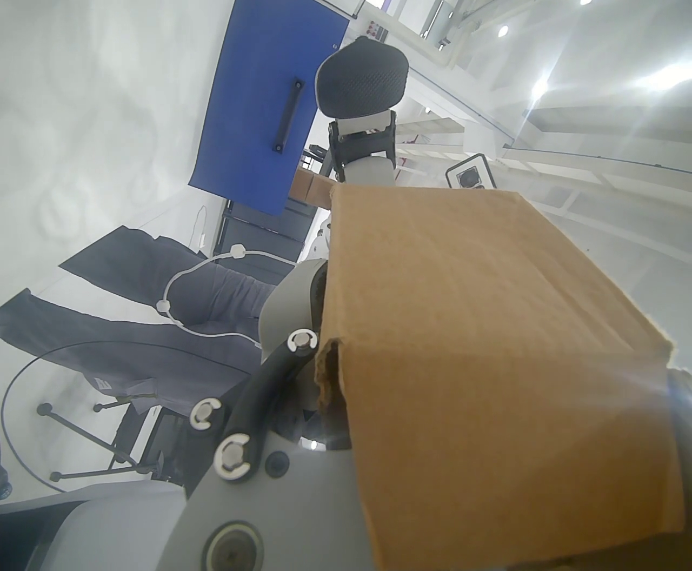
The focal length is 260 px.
Relative to the camera, is the spot at [468, 59] nearer than the spot at [284, 153]? No.
Camera-to-spot at [104, 46] range? 0.16 metres.
Tell me how far into the scene the spot at [581, 70] sits, measured from the camera. 3.49 metres.
Depth-wise, which is further back, the spot at [60, 397] or the spot at [579, 79]? The spot at [579, 79].
How far off is the spot at [607, 124] from whoever took this picture? 3.55 metres.
What's the length of the vector from the spot at [579, 79] to the spot at [581, 70]? 0.14 metres.
